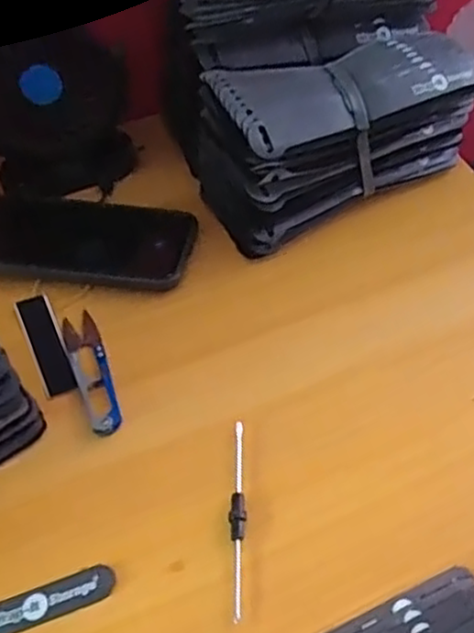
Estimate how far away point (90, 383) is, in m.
0.450
